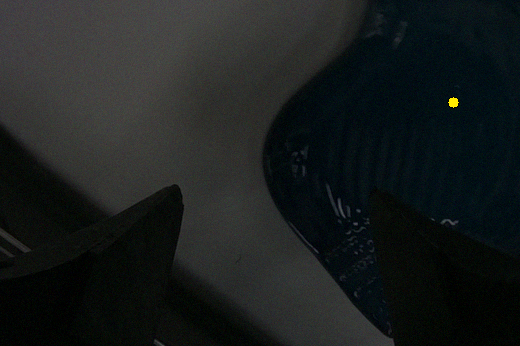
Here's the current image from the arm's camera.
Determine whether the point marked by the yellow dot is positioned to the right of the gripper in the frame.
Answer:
Yes
